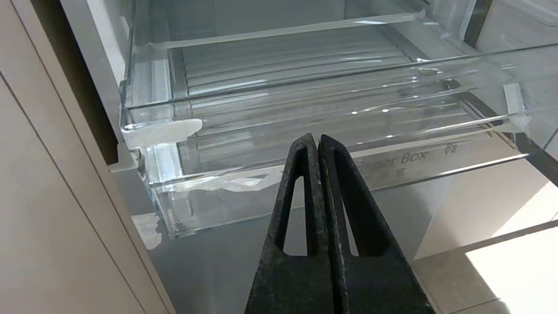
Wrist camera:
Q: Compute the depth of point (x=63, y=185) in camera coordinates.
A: ~567 millimeters
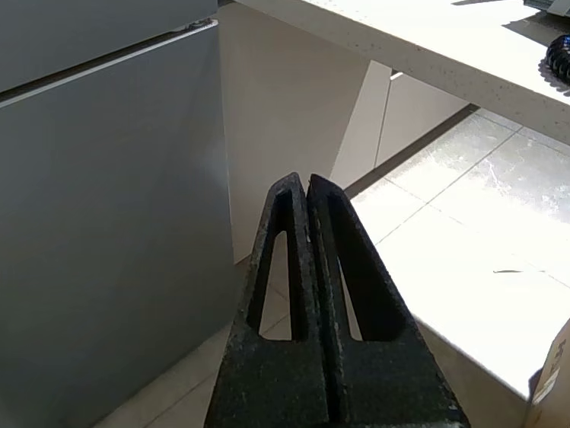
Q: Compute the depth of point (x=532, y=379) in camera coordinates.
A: ~1151 millimeters
